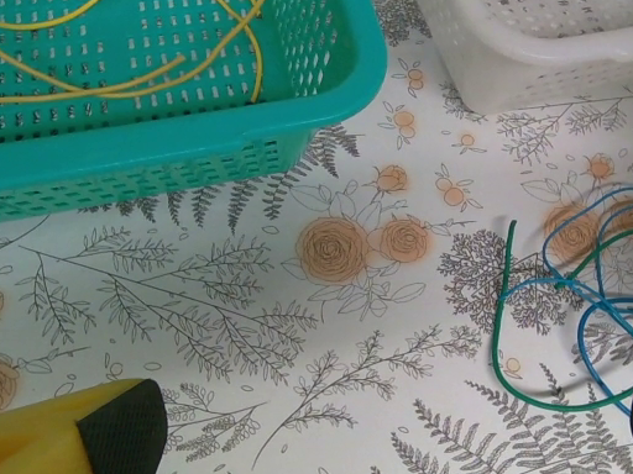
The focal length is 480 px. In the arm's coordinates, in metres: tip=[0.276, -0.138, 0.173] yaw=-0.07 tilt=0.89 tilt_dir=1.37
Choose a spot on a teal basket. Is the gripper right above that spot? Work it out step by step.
Teal basket: at (237, 135)
Spot straight below the gripper: (347, 425)
Offset right in the image ≈ -0.048 m
Offset up in the image ≈ 0.094 m
Image right, in the arm's axes = (cos(yaw), sin(yaw)) = (cos(-0.07), sin(-0.07)) = (0.998, -0.070)
Image up, in the arm's axes = (-sin(yaw), cos(yaw)) = (0.070, 0.998)
Move = offset right × image right + offset up × image up = -0.048 × (0.998, -0.070) + 0.094 × (0.070, 0.998) = (-0.041, 0.097) m
New position = tip + move = (0.276, -0.138) + (-0.041, 0.097) = (0.235, -0.041) m
Distance to move = √((-0.041)² + 0.097²) = 0.105 m
Lined up (within 0.02 m)? 0.105 ≥ 0.02, so no
